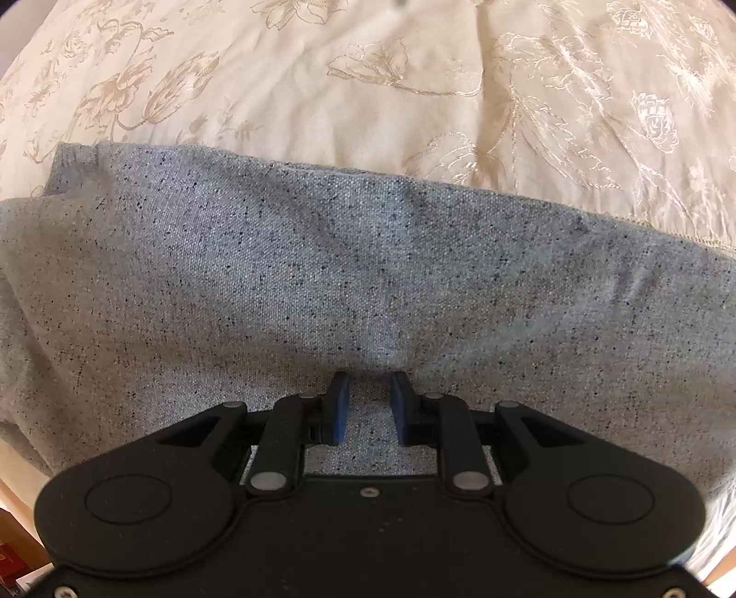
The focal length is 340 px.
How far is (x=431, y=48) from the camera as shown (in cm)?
16.5

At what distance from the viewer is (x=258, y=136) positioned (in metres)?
0.164

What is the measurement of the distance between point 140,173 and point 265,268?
0.094 meters

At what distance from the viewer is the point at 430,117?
0.160 meters

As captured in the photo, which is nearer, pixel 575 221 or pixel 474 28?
pixel 575 221

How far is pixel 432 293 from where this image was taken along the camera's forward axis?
0.454 feet

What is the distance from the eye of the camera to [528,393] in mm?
137

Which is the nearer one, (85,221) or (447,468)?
(447,468)

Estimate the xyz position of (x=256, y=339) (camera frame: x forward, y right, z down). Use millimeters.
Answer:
(143, -51, 17)

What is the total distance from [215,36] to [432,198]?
21.4 cm

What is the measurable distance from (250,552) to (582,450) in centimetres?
7.1

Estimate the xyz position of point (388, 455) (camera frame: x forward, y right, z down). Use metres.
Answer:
(0.142, 0.007, 0.070)

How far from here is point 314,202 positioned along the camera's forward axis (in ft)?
0.454

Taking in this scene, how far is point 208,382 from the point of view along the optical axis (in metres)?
0.144

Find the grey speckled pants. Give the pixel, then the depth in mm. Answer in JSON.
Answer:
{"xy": [321, 275], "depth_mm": 140}

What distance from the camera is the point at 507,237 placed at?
0.444 feet

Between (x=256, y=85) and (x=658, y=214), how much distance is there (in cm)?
26.0

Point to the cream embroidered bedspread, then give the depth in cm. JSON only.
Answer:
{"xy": [368, 83], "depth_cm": 16.4}

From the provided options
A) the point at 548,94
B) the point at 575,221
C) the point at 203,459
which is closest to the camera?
the point at 203,459
